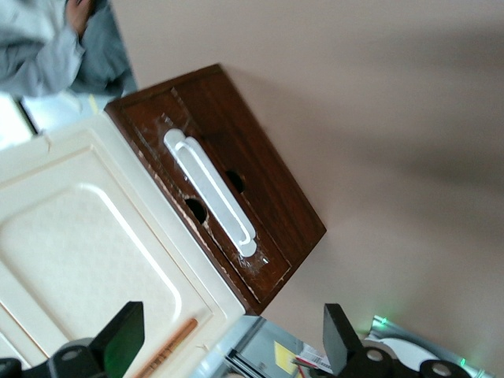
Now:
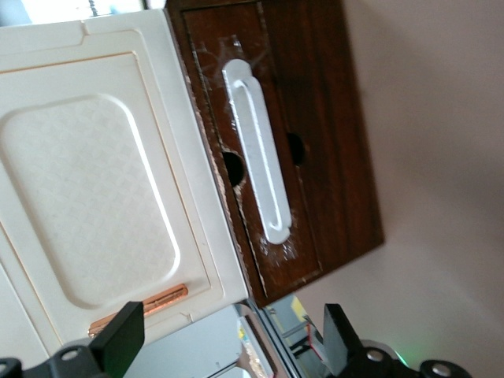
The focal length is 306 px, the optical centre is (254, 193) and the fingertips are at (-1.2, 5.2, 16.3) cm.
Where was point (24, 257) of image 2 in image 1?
[44, 345]
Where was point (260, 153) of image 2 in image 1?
[214, 189]
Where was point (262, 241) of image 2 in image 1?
[239, 258]
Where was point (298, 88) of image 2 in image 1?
[221, 137]
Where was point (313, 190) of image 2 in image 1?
[260, 207]
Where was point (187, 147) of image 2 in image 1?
[155, 205]
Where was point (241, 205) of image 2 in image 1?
[212, 235]
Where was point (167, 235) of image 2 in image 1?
[162, 282]
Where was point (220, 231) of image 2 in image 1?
[203, 262]
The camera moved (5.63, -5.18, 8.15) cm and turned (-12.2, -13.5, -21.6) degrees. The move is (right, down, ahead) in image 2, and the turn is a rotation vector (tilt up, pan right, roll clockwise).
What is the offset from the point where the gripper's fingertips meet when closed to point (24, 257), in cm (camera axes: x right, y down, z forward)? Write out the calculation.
Same point in image 1: (44, 345)
Lens distortion: small
With the camera's turn undone = (44, 345) rotated by (12.2, 13.5, 21.6) degrees = (121, 199)
Shift in x = 121 - 24 = 97 px
Pixels from centre = 121 - 254 = -133 px
Depth = (focal length * move right - pixels from centre * move ahead) / shift = (306 * 5.63 - (-133) * 8.15) / 97 = (1722.78 - (-1083.95)) / 97 = 2806.73 / 97 = 28.9 cm
Right of the camera ~ -21.9 cm
Down from the camera ~ 6.1 cm
Offset = (right, down, depth) - fingertips = (-21.9, 6.1, 28.9) - (-1.2, 5.2, 16.3) = (-20.7, 0.9, 12.6) cm
Between the fingers? no
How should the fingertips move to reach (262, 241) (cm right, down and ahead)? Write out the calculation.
Same point in image 1: (239, 258)
Lens distortion: small
With the camera's turn undone = (239, 258) rotated by (12.2, 13.5, 21.6) degrees = (299, 197)
Shift in y = 197 - 241 = -44 px
Pixels from centre = 197 - 193 = 4 px
Depth = (focal length * move down - pixels from centre * move ahead) / shift = (306 * (-5.18) - 4 * 8.15) / (-44) = (-1585.08 - 32.6) / (-44) = -1617.68 / (-44) = 36.8 cm
Right of the camera = (x - centre x) * depth / focal length = (262 - 254) * 36.8 / 306 = 1.0 cm
Down from the camera = (y - centre y) * depth / focal length = (241 - 193) * 36.8 / 306 = 5.8 cm
Offset = (right, down, depth) - fingertips = (1.0, 5.8, 36.8) - (-1.2, 5.2, 16.3) = (2.2, 0.6, 20.5) cm
Between the fingers? no
